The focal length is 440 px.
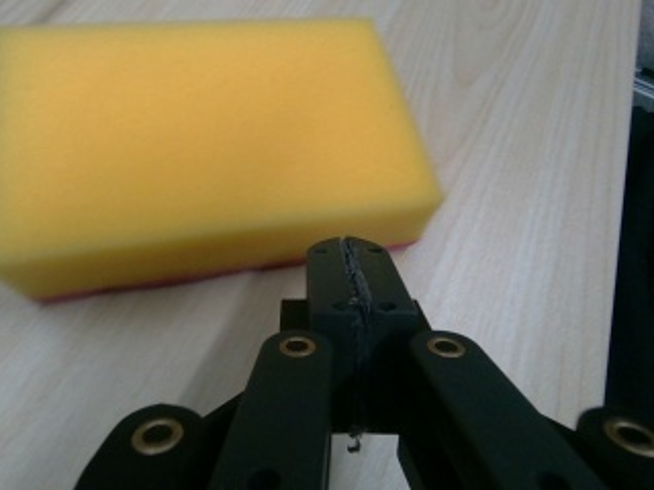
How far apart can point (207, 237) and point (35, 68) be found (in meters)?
0.066

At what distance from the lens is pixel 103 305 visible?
11.8 centimetres

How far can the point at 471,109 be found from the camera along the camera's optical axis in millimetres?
175

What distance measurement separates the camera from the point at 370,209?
0.115m

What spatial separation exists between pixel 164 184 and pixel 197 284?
1.32 inches

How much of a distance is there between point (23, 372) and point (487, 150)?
6.46 inches

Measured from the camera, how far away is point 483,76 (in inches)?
7.25

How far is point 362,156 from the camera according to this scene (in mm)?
119

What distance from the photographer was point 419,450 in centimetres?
7.1

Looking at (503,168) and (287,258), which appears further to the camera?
(503,168)

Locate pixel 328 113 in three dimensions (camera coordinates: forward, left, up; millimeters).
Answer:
(122, 0, 36)

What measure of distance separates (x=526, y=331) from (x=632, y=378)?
102mm

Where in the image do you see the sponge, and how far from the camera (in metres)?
(199, 143), 0.111 metres

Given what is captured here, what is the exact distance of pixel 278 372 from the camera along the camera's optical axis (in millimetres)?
64

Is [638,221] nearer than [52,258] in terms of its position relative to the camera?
No

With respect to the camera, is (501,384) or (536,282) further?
(536,282)

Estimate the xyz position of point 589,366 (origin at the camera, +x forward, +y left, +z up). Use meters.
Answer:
(0.139, -0.080, -0.037)

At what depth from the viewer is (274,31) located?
131 millimetres
